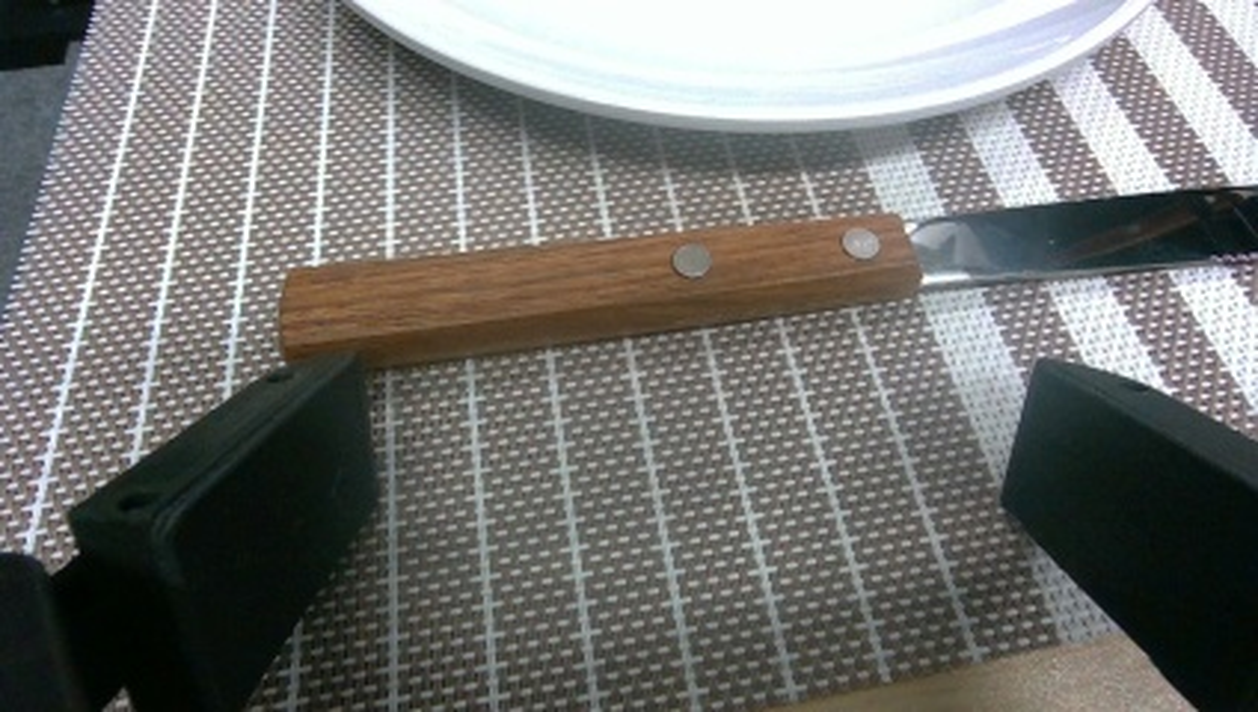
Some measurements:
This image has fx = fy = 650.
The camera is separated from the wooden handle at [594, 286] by 9.9 cm.
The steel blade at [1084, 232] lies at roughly 11.3 cm from the camera.
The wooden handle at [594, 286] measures 1.5 cm across.
